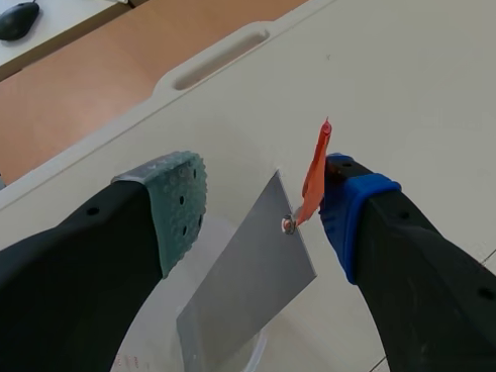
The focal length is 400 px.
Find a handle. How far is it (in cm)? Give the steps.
Position in the image: (253, 34)
Edge pixels: (154, 95), (271, 24)
Apparent span = √((271 - 154)² + (95 - 24)²) = 137 px
Real span ≈ 12.8 cm
Distance from the camera = focal length · real span / apparent span = 400 · 12.8 / 137 = 37.4 cm
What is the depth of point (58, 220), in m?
0.289
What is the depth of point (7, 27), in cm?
71.9
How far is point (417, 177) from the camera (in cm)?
28.1
